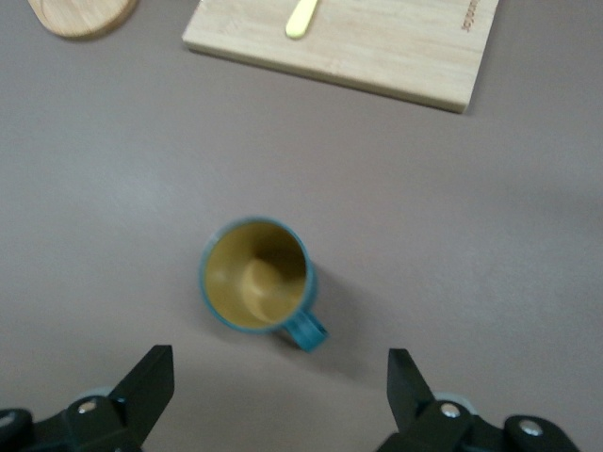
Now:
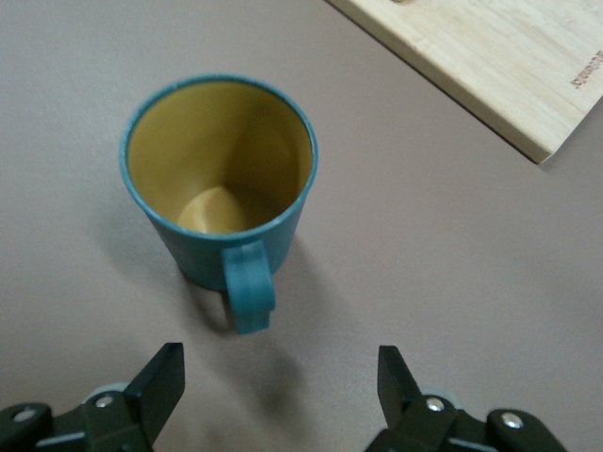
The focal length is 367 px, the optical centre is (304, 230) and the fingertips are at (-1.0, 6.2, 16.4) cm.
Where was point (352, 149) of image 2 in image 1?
[325, 178]
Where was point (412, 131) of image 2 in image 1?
[359, 140]
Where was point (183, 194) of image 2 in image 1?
[236, 280]
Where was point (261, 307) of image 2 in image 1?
[318, 341]
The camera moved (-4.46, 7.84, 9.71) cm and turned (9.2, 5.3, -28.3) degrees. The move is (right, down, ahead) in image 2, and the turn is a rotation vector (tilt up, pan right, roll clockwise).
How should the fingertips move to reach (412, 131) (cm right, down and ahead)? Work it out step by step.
In image 1: (359, 140)
Lens distortion: small
Without the rotation = (359, 140) rotated by (-9.2, -5.3, 28.3) degrees = (346, 226)
Disparity in y = 226 - 131 = 95 px
Pixels from centre = 226 - 230 = -4 px
Depth = (focal length · move down - pixels from centre · move ahead) / disparity = (367 · 7.84 - (-4) · 9.71) / 95 = (2877.28 - (-38.84)) / 95 = 2916.12 / 95 = 30.7 cm
Right of the camera = (x - centre x) · depth / focal length = (412 - 304) · 30.7 / 367 = 9.0 cm
Down from the camera = (y - centre y) · depth / focal length = (131 - 230) · 30.7 / 367 = -8.3 cm
From the fingertips = (right, down, depth) - fingertips = (9.0, -8.3, 30.7) - (-1.0, 6.2, 16.4) = (10.0, -14.5, 14.3) cm
Between the fingers? no
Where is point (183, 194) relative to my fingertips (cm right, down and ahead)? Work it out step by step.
In image 1: (236, 280)
Lens distortion: small
Without the rotation = (236, 280) rotated by (-9.2, -5.3, 28.3) degrees = (168, 292)
Disparity in y = 292 - 194 = 98 px
Pixels from centre = 292 - 230 = 62 px
Depth = (focal length · move down - pixels from centre · move ahead) / disparity = (367 · 7.84 - 62 · 9.71) / 98 = (2877.28 - 602.02) / 98 = 2275.26 / 98 = 23.2 cm
Right of the camera = (x - centre x) · depth / focal length = (183 - 304) · 23.2 / 367 = -7.6 cm
Down from the camera = (y - centre y) · depth / focal length = (194 - 230) · 23.2 / 367 = -2.3 cm
From the fingertips = (right, down, depth) - fingertips = (-7.6, -2.3, 23.2) - (-1.0, 6.2, 16.4) = (-6.6, -8.5, 6.8) cm
Between the fingers? no
